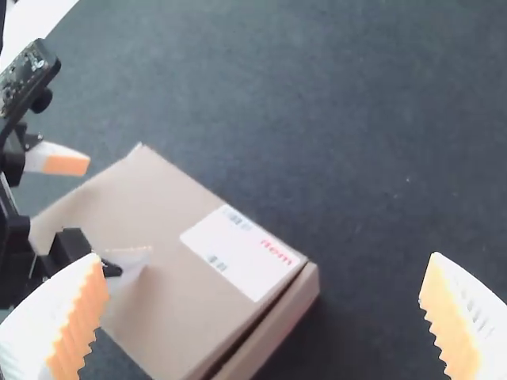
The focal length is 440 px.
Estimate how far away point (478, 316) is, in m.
0.100
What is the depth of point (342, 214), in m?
0.386
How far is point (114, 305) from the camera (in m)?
0.281
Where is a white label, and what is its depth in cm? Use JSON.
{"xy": [227, 241], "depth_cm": 29.1}
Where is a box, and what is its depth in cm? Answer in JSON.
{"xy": [223, 290], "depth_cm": 27.7}
